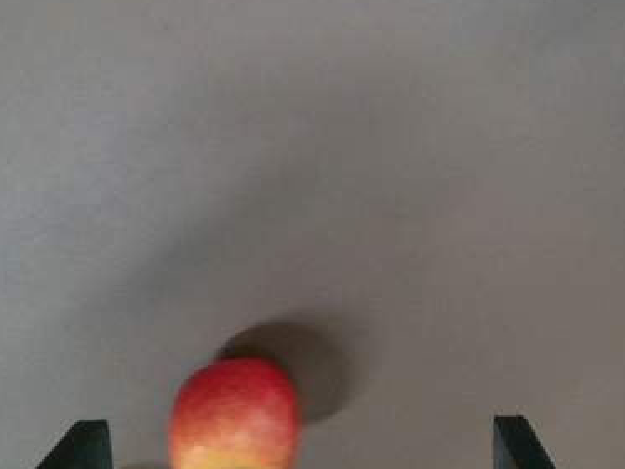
range the pomegranate at 237,431 to the point at 245,451	0.5 inches
sensor-to-pomegranate at 237,431 distance	14.5 inches
the point at 280,367 camera depth	16.2 inches
the point at 154,258 camera depth	15.5 inches
est. distance the point at 74,223 to the point at 438,76	8.9 inches
the point at 74,223/the point at 438,76 farther from lens	the point at 74,223
spatial distance the point at 480,161 to the point at 454,12	3.2 inches
the point at 245,451 observed depth	14.5 inches
